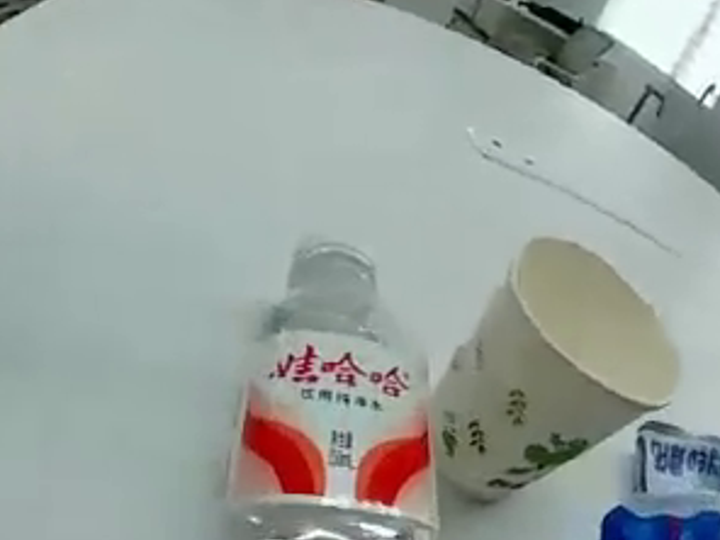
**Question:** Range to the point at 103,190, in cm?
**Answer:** About 22.9 centimeters

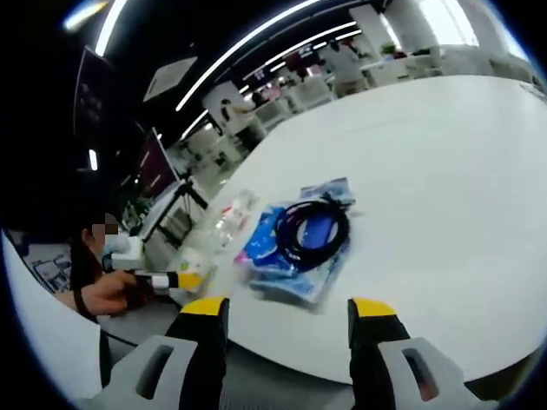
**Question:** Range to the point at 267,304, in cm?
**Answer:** About 23.2 centimeters

